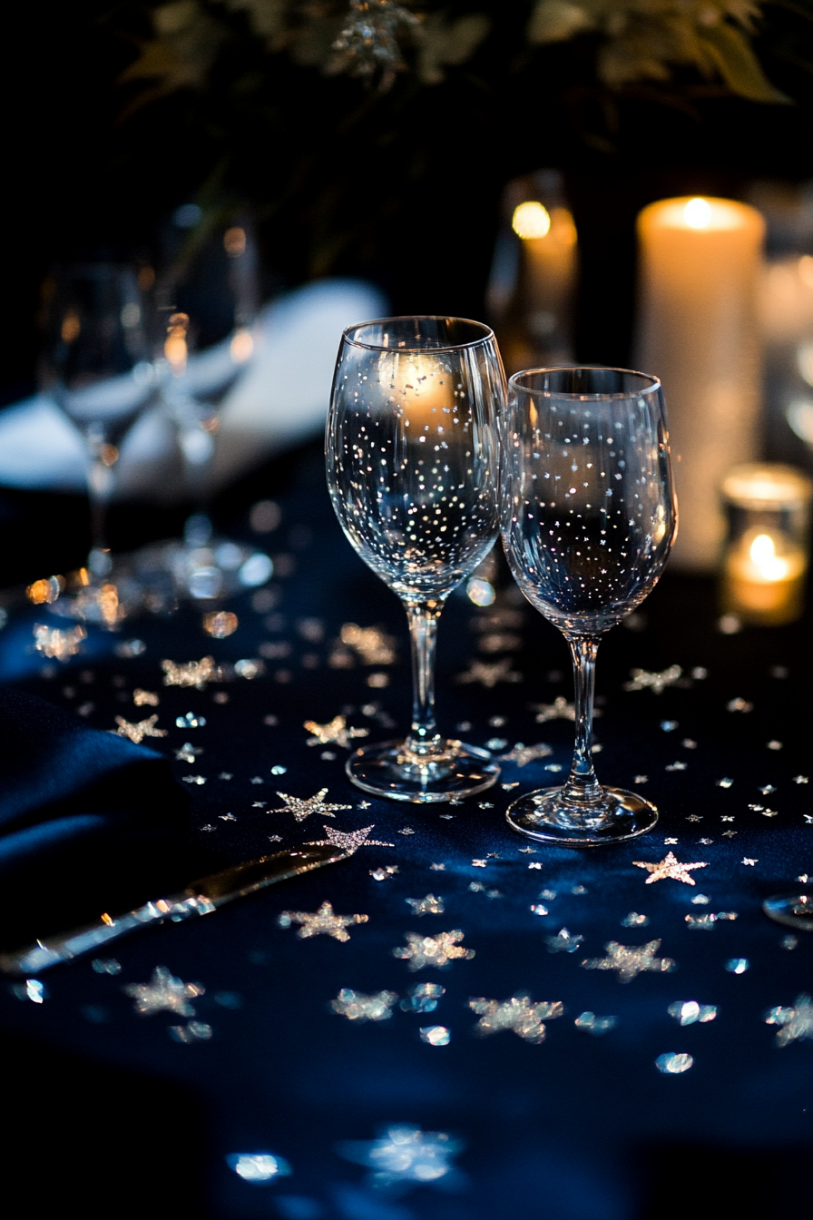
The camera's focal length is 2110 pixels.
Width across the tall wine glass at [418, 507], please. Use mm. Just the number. 65
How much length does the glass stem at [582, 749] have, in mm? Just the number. 67
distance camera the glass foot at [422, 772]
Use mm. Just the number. 888
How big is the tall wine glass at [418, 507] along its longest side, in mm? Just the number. 194
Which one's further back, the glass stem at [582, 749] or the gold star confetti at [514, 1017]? glass stem
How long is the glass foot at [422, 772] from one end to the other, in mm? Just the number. 65
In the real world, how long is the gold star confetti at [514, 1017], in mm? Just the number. 30
